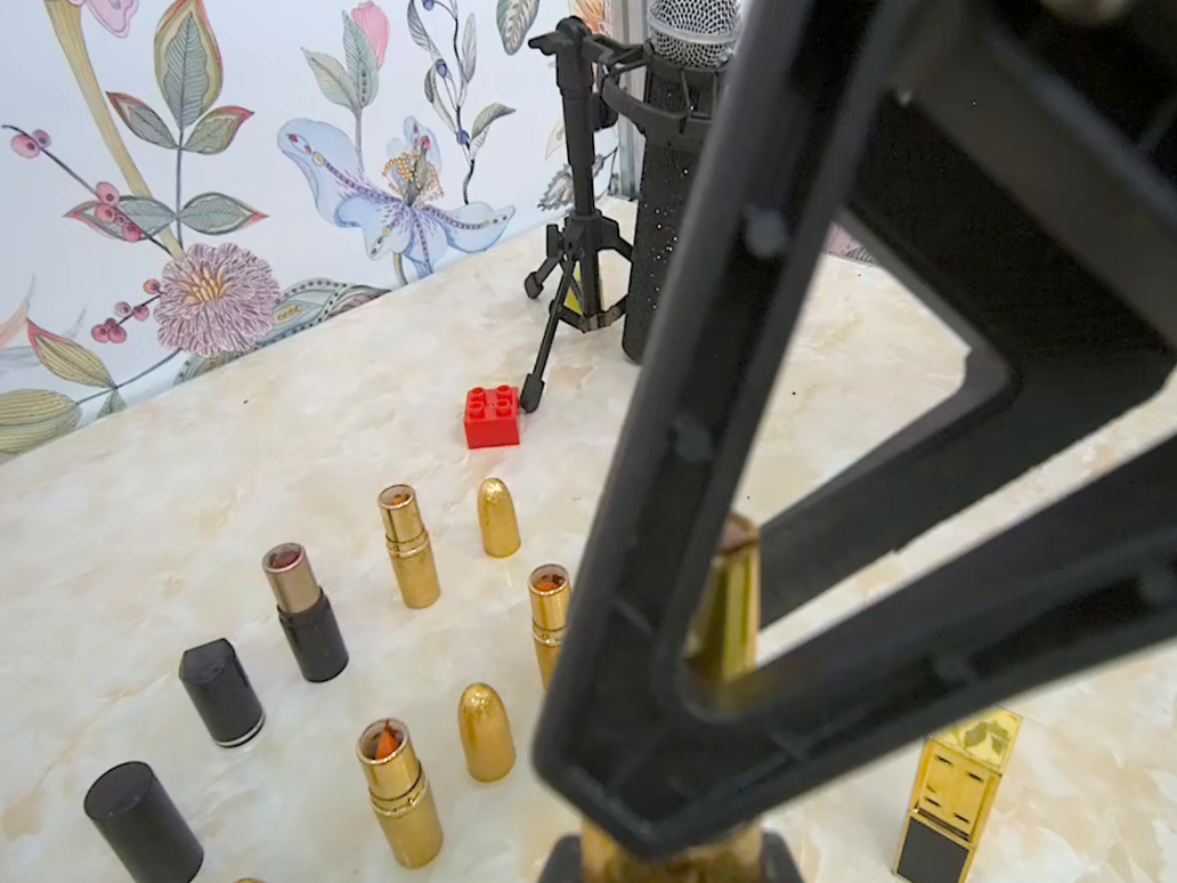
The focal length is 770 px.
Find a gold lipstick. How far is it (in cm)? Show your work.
Location: (398, 500)
Edge pixels: (393, 484), (424, 606)
Apparent span = sqrt((424 - 393)**2 + (606 - 484)**2) = 126 px
True span ~ 5.9 cm
Depth = focal length * true span / apparent span = 770 * 5.9 / 126 = 36.1 cm
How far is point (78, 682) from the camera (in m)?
0.345
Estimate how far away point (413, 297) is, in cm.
64.8
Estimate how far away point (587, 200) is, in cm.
52.0
